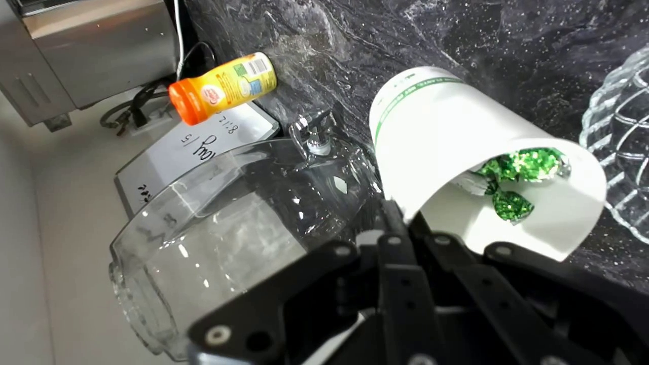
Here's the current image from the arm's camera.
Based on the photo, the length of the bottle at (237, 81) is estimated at 6.8 inches.
